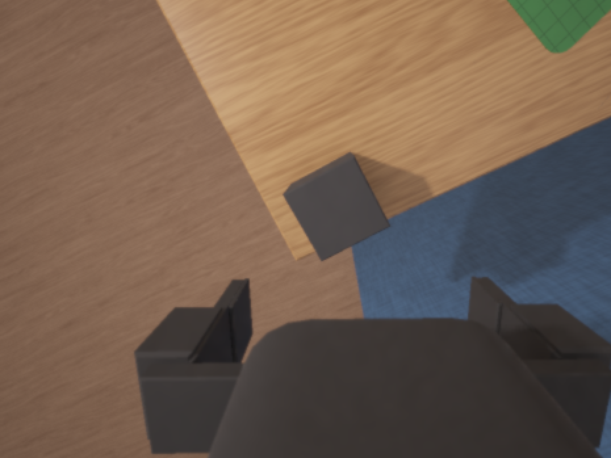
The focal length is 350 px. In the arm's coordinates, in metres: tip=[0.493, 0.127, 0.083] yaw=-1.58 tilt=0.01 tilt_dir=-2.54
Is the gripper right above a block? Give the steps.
Block: at (335, 206)
Going straight down, the gripper lands at: (347, 228)
Offset right in the picture ≈ -0.008 m
Offset up in the picture ≈ 0.015 m
Picture right, in the arm's axes = (cos(yaw), sin(yaw)) = (cos(-1.58), sin(-1.58)) = (-0.009, -1.000)
Picture up, in the arm's axes = (-sin(yaw), cos(yaw)) = (1.000, -0.009)
Move = offset right × picture right + offset up × picture up = -0.008 × (-0.009, -1.000) + 0.015 × (1.000, -0.009) = (0.015, 0.008) m
Target = tip + move = (0.493, 0.127) + (0.015, 0.008) = (0.508, 0.135) m
Length of the move = √(0.015² + 0.008²) = 0.017 m
Lined up (within 0.02 m)? 0.017 < 0.02, so yes
